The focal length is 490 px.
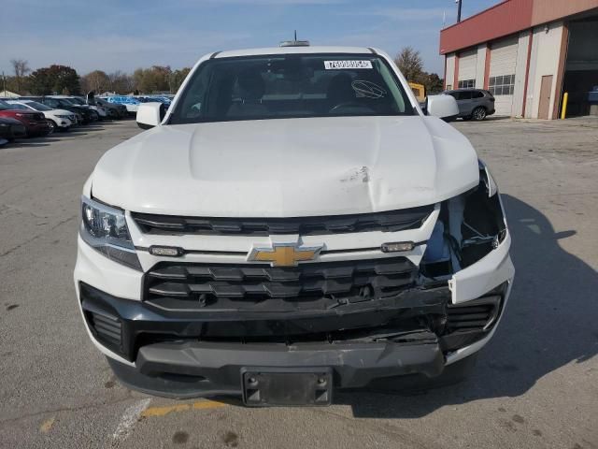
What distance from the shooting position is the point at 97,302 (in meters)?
2.09

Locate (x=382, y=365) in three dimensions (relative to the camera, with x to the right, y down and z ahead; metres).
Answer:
(0.33, 0.55, 1.90)

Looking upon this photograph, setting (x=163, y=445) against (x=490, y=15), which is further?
(x=490, y=15)

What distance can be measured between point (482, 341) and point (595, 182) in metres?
7.34

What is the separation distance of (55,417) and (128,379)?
2.24 ft

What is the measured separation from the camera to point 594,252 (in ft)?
15.5

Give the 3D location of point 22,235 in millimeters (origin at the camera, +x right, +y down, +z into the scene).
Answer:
(-3267, 127, 5789)

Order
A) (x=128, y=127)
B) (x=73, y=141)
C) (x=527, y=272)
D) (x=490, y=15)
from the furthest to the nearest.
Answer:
(x=490, y=15)
(x=128, y=127)
(x=73, y=141)
(x=527, y=272)

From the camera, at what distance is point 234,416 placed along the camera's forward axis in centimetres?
251

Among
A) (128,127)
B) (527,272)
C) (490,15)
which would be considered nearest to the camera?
(527,272)

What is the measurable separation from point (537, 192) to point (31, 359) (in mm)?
7024

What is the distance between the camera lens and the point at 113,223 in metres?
2.09

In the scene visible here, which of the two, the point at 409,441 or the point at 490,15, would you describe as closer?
the point at 409,441

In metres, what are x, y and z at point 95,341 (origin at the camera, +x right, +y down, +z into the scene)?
(-0.91, 0.53, 2.19)

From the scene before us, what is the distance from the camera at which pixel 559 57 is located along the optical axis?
24984 millimetres

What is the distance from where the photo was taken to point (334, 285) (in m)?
1.94

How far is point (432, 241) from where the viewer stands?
2.01 m

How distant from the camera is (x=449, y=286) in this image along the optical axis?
1.97m

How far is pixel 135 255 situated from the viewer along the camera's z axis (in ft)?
6.56

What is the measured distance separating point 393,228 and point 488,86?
35262 mm

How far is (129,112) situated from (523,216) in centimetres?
3732

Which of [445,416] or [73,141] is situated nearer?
[445,416]

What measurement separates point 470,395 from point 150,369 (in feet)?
5.54
